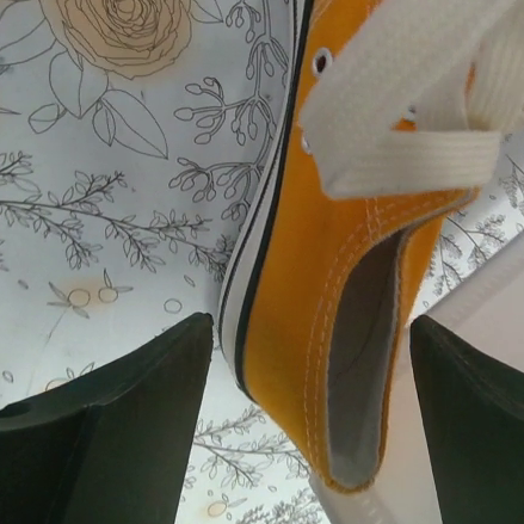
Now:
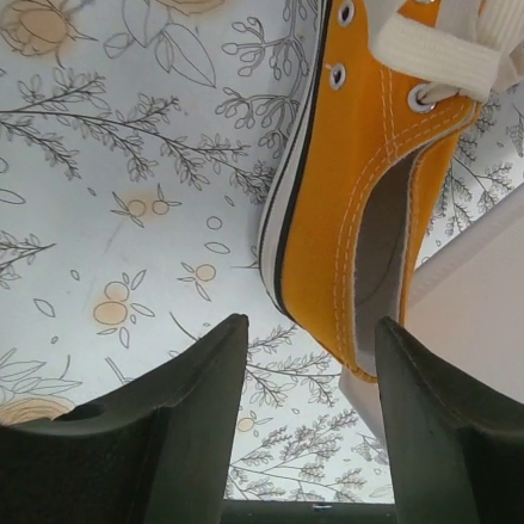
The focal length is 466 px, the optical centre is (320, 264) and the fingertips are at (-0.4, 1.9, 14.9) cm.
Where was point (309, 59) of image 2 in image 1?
[277, 120]
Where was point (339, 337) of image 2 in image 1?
[310, 444]
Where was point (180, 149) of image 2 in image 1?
[129, 230]
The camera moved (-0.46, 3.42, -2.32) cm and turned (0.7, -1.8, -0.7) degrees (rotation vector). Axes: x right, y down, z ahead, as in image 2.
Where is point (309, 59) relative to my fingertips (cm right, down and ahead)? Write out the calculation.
Match in image 1: (277, 120)
Lens distortion: small
With the camera's turn undone = (277, 120) rotated by (-0.7, 1.8, 0.7) degrees = (294, 126)
Disparity in y = 126 - 59 = 67 px
Pixels from centre = 126 - 264 = -138 px
Depth = (focal length * move down - pixels from centre * move ahead) / disparity = (466 * 3.42 - (-138) * (-2.32)) / 67 = (1593.72 - 320.16) / 67 = 1273.56 / 67 = 19.0 cm
Right of the camera = (x - centre x) * depth / focal length = (309 - 320) * 19.0 / 466 = -0.4 cm
Down from the camera = (y - centre y) * depth / focal length = (59 - 264) * 19.0 / 466 = -8.4 cm
Offset = (right, down, depth) - fingertips = (-0.4, -8.4, 19.0) - (-0.4, 1.9, 14.9) = (0.0, -10.3, 4.1) cm
Would closing now pinch that exact spot? no
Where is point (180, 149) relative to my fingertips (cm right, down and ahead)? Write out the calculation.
Match in image 1: (129, 230)
Lens distortion: small
With the camera's turn undone = (129, 230) rotated by (-0.7, 1.8, 0.7) degrees = (146, 234)
Disparity in y = 234 - 149 = 85 px
Pixels from centre = 234 - 264 = -30 px
Depth = (focal length * move down - pixels from centre * move ahead) / disparity = (466 * 3.42 - (-30) * (-2.32)) / 85 = (1593.72 - 69.6) / 85 = 1524.12 / 85 = 17.9 cm
Right of the camera = (x - centre x) * depth / focal length = (180 - 320) * 17.9 / 466 = -5.4 cm
Down from the camera = (y - centre y) * depth / focal length = (149 - 264) * 17.9 / 466 = -4.4 cm
Offset = (right, down, depth) - fingertips = (-5.4, -4.4, 17.9) - (-0.4, 1.9, 14.9) = (-5.0, -6.3, 3.0) cm
Would closing now pinch that exact spot? no
